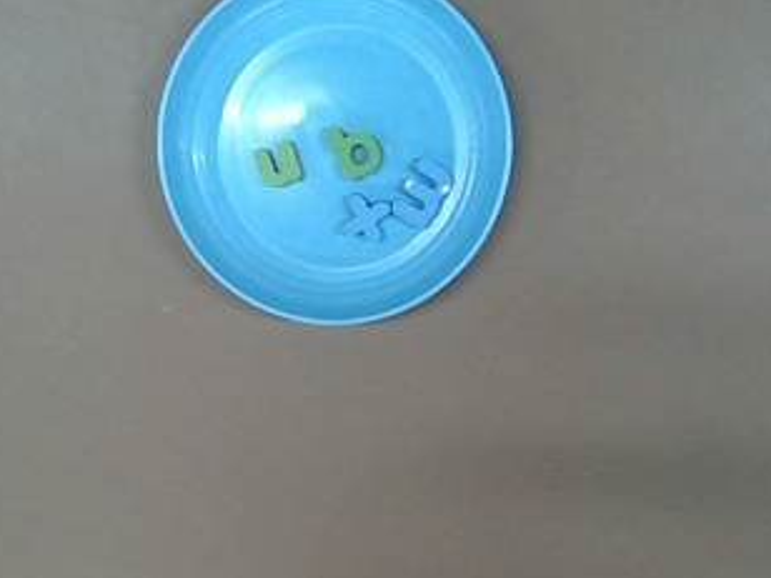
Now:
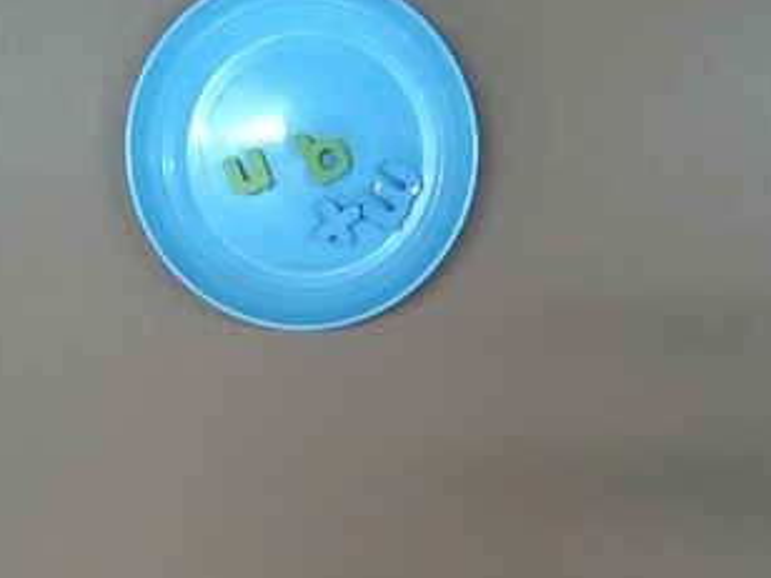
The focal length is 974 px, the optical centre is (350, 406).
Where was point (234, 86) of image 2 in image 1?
[268, 76]
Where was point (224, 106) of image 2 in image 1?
[257, 96]
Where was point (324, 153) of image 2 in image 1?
[356, 148]
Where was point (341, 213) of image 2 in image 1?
[370, 209]
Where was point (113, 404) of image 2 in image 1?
[133, 390]
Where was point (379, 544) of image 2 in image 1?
[392, 539]
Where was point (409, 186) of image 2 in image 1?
[439, 185]
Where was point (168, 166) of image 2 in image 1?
[199, 154]
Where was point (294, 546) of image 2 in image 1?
[307, 538]
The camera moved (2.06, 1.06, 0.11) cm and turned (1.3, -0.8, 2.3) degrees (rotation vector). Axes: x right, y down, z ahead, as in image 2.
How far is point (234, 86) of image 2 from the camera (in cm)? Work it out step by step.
Same point in image 1: (268, 76)
Lens distortion: small
With the camera's turn undone = (268, 76) rotated by (-1.3, 0.8, -2.3) degrees = (270, 104)
Shift in x = 270 - 234 = 36 px
Pixels from centre = 270 - 350 = -80 px
Depth = (focal length * move right - pixels from centre * move ahead) / shift = (974 * 2.06 - (-80) * 0.11) / 36 = (2006.44 - (-8.8)) / 36 = 2015.24 / 36 = 56.0 cm
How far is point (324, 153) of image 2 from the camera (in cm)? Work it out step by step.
Same point in image 1: (356, 148)
Lens distortion: small
With the camera's turn undone = (356, 148) rotated by (-1.3, 0.8, -2.3) degrees = (360, 171)
Shift in x = 360 - 324 = 36 px
Pixels from centre = 360 - 350 = 10 px
Depth = (focal length * move right - pixels from centre * move ahead) / shift = (974 * 2.06 - 10 * 0.11) / 36 = (2006.44 - 1.1) / 36 = 2005.34 / 36 = 55.7 cm
